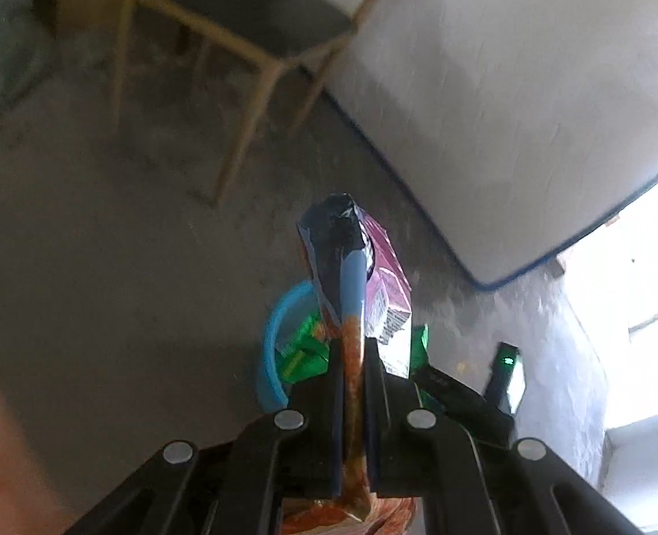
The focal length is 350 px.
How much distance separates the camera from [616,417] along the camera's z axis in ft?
3.79

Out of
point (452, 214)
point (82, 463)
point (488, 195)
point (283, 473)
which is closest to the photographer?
point (283, 473)

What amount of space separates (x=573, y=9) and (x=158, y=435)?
4.068 ft

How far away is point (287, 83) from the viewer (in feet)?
3.48

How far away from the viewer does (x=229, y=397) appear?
22.62 inches

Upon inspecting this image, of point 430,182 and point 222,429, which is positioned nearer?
point 222,429

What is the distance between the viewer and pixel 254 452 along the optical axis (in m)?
0.07

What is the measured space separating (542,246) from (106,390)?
3.397ft

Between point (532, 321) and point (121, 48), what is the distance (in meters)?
1.42

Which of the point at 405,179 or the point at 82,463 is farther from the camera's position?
the point at 405,179

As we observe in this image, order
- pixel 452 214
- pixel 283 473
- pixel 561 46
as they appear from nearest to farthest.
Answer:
pixel 283 473, pixel 561 46, pixel 452 214

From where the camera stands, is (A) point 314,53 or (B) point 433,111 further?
(B) point 433,111

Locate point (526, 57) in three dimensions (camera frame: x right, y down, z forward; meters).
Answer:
(0.474, -0.513, 0.652)

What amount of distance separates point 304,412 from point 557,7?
97.4 cm

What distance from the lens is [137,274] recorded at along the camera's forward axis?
23.28 inches

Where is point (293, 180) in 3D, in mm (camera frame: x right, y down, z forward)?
(-90, -217, 870)

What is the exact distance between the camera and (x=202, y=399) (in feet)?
1.81

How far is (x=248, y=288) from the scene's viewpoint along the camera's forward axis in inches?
27.01

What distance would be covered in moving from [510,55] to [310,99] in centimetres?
51.6

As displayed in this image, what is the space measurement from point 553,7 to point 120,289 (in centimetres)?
112.9

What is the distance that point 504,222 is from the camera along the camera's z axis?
87.4 centimetres

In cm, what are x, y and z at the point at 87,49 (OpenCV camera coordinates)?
(-75.7, -66.6, 74.5)

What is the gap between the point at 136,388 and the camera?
1.660 ft
